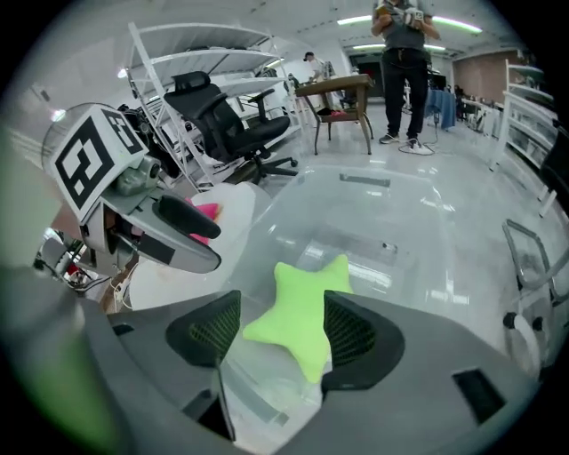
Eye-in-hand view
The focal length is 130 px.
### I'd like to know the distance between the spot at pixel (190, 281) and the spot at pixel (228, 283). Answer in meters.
0.179

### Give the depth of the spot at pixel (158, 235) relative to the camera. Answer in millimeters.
86

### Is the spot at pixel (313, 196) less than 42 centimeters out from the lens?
no

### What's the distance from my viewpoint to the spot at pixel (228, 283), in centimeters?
34.9

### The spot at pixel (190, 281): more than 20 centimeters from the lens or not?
yes

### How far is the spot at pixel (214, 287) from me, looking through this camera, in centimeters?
34.0

